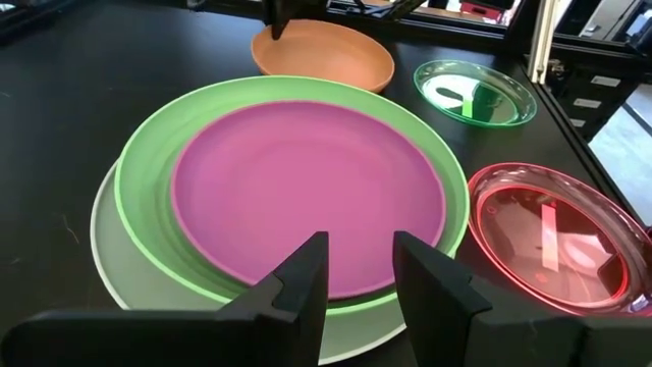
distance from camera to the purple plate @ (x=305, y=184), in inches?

11.1

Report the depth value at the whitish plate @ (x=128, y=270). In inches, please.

8.2

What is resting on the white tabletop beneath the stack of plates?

The tabletop is black, not white.

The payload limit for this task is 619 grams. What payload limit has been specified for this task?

619 grams

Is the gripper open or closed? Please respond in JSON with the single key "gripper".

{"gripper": "open"}

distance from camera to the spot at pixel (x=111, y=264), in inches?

8.1

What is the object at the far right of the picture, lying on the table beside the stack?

A translucent red plate

